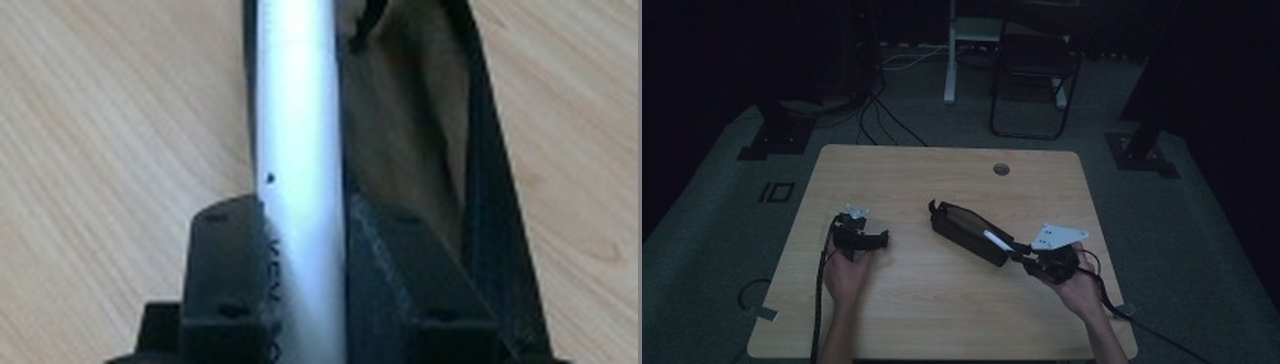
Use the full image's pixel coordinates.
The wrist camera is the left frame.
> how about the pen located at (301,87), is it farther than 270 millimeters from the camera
no
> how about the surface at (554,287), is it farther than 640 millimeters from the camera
no
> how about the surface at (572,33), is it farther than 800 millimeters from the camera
no
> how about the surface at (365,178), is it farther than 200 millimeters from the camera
yes
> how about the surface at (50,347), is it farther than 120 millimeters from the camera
yes
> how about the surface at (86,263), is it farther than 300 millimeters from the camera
no
